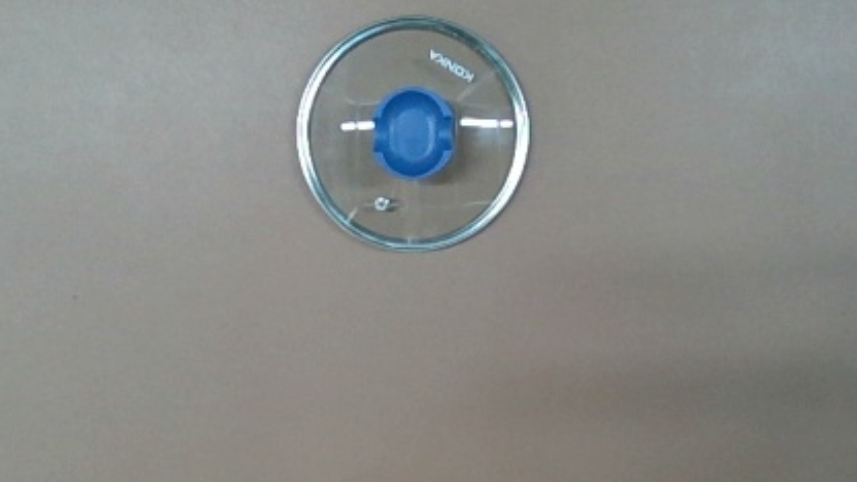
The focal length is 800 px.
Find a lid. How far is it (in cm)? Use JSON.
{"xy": [413, 128], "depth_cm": 54.7}
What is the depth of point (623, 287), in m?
0.622
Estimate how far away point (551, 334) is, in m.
0.630
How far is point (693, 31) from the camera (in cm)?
58.4
